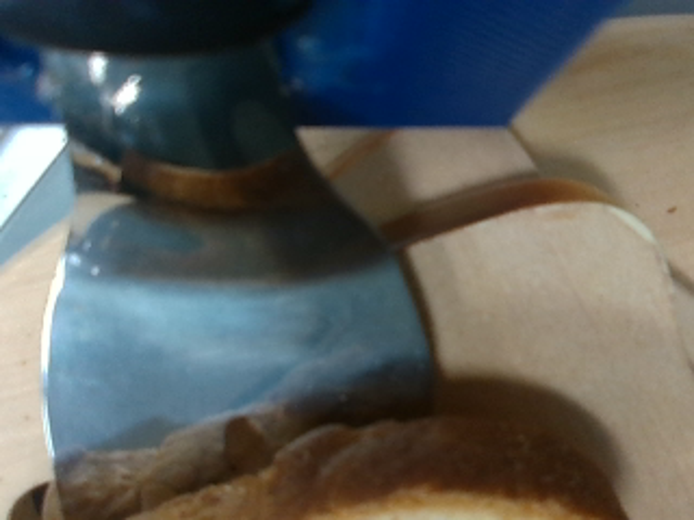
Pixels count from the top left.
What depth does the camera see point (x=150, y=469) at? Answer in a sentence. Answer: The z-distance from the camera to point (x=150, y=469) is 7.7 centimeters.
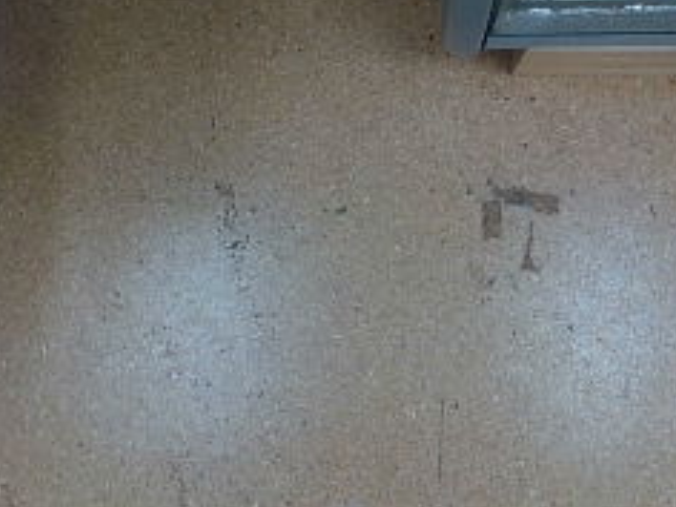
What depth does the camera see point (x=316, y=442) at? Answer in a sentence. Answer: The z-distance from the camera to point (x=316, y=442) is 52.1 centimeters.
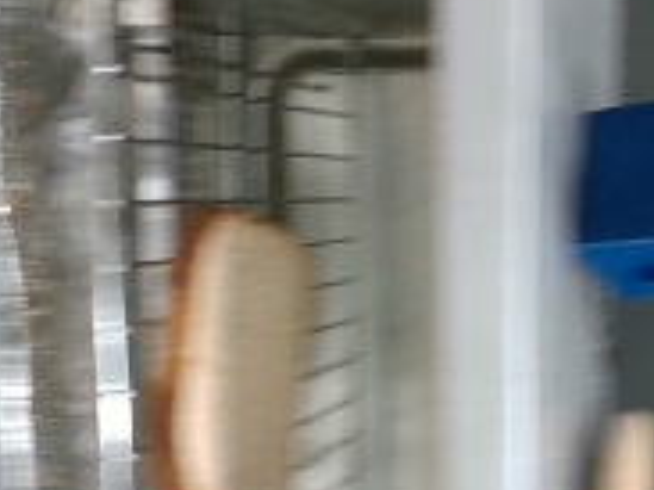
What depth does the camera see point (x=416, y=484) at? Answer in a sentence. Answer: The z-distance from the camera to point (x=416, y=484) is 52.9 centimeters.
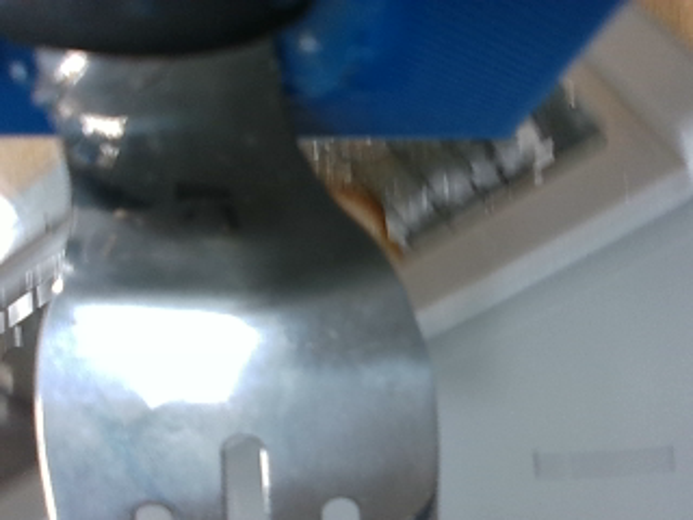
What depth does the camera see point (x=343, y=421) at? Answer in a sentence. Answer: The z-distance from the camera to point (x=343, y=421) is 7.8 centimeters.
